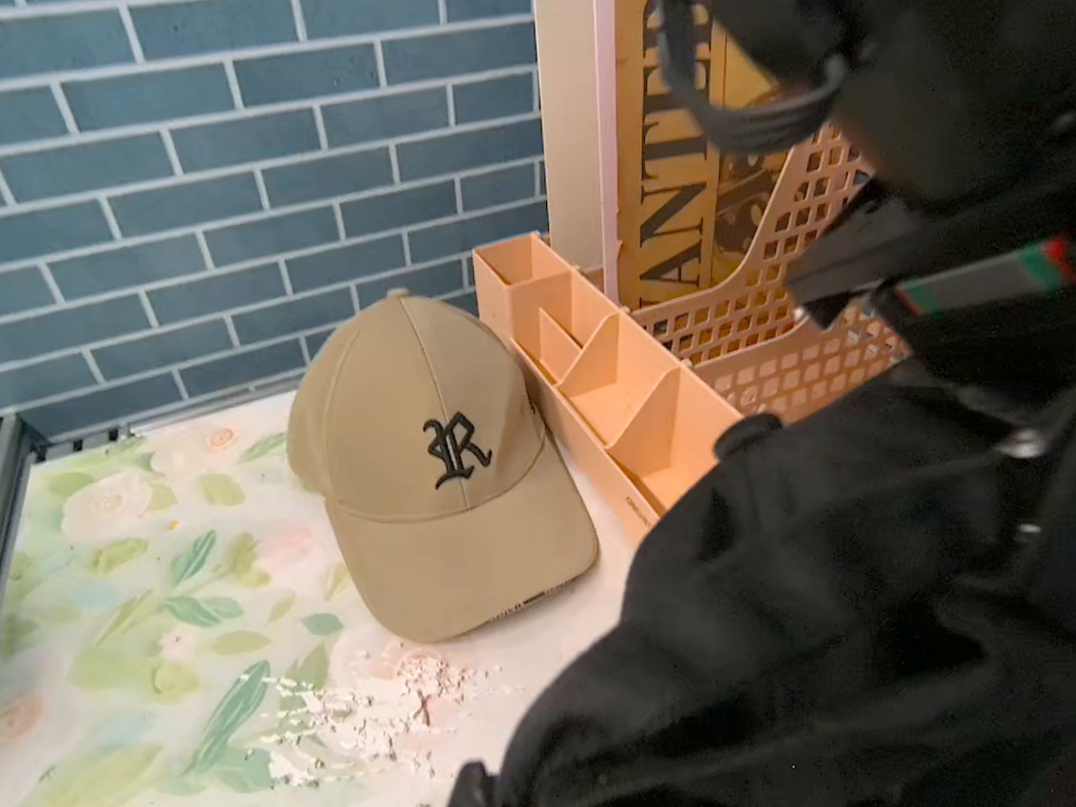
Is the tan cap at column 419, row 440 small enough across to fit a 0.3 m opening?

Yes.

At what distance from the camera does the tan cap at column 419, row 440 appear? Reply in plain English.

The z-distance from the camera to the tan cap at column 419, row 440 is 42.2 cm.

